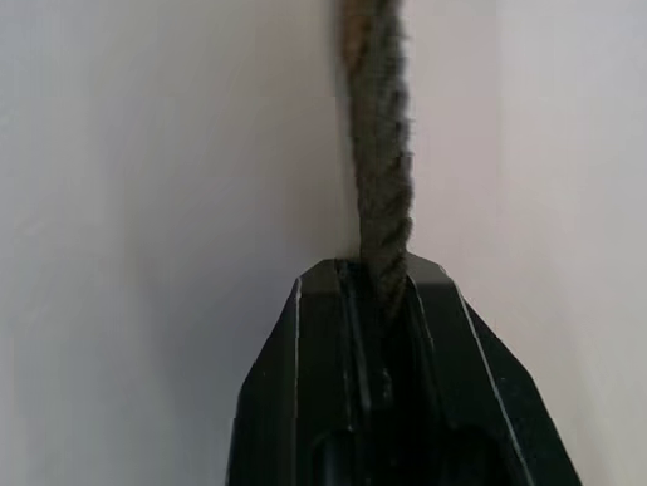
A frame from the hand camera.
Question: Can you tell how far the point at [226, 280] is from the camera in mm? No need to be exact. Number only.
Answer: 94

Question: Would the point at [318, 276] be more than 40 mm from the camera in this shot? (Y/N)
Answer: Y.

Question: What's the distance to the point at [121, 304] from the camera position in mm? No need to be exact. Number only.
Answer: 96

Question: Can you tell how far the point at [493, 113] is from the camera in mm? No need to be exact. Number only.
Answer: 97

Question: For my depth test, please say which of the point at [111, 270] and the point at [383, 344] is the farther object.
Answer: point at [111, 270]

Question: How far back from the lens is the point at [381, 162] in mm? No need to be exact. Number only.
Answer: 81

